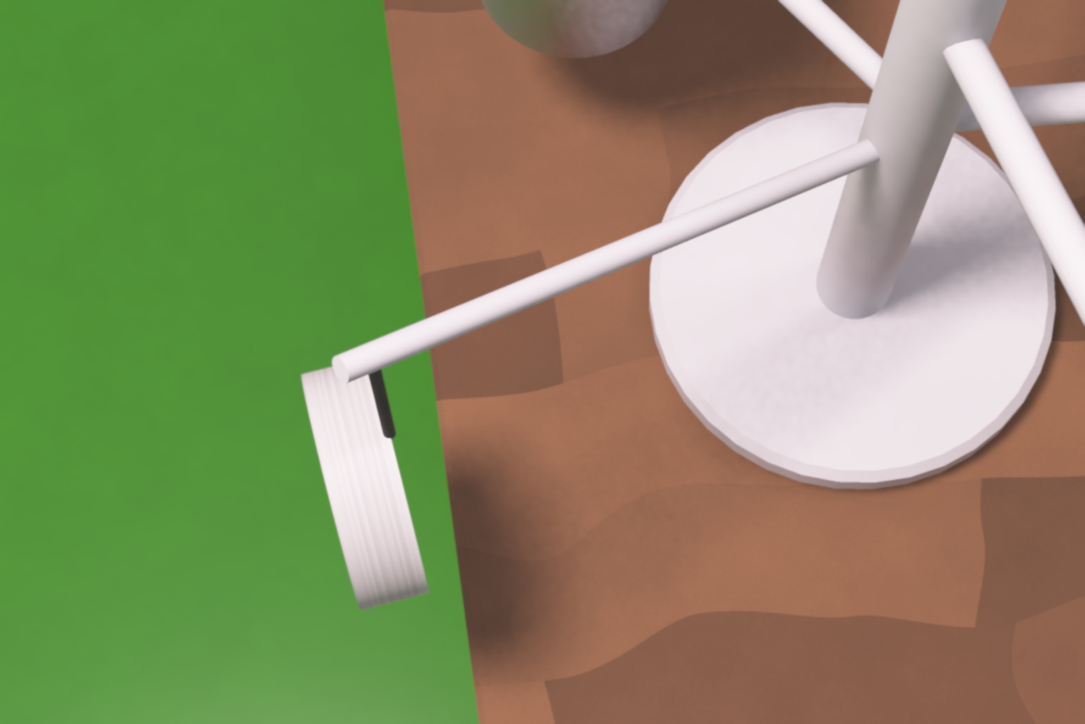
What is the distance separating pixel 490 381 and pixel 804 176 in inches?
6.70

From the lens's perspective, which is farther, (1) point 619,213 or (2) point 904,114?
(1) point 619,213

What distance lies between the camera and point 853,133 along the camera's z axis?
750mm

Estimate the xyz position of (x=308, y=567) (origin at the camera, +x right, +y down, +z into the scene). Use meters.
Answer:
(-0.151, 0.133, 1.482)

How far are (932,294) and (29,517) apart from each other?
2.945 feet

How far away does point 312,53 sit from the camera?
1599mm

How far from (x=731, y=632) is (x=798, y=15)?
0.675ft

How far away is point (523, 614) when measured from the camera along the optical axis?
0.714 metres

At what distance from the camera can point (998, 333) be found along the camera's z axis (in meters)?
0.728

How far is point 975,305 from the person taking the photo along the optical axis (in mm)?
731

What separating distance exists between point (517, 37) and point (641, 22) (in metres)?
0.039

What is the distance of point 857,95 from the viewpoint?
30.31 inches

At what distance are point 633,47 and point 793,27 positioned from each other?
0.055m

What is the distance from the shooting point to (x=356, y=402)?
59.9 centimetres

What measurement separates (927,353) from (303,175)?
2.951ft

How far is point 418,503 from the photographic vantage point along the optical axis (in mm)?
1496

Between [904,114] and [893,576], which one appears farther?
[893,576]

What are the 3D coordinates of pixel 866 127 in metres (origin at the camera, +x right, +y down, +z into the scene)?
(0.087, -0.063, 0.615)

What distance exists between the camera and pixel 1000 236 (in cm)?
73.8

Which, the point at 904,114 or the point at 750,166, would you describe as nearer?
the point at 904,114

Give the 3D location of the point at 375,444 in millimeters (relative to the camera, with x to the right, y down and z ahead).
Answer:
(-43, 21, 593)
